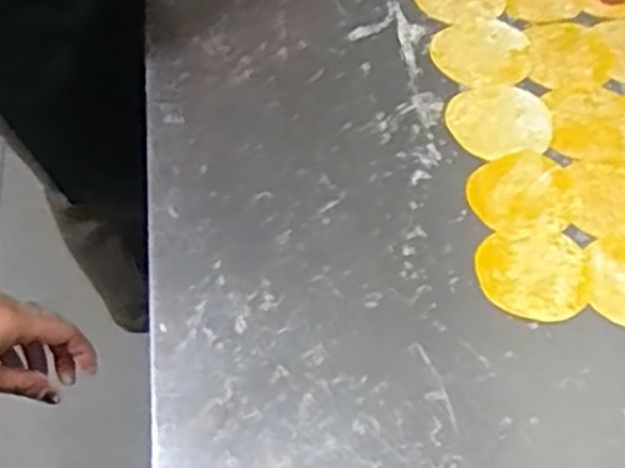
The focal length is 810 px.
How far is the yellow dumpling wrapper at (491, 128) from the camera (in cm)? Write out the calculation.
Opposite edges: (444, 123), (551, 123)
Real size: about 9.4 cm
Apparent size = 551 - 444 = 107 px
Depth = focal length * real size / apparent size = 810 * 9.4 / 107 = 71.2 cm
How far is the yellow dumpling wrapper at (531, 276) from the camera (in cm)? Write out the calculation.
Opposite edges: (475, 275), (589, 275)
Real size: about 9.0 cm
Apparent size = 589 - 475 = 114 px
Depth = focal length * real size / apparent size = 810 * 9.0 / 114 = 63.9 cm
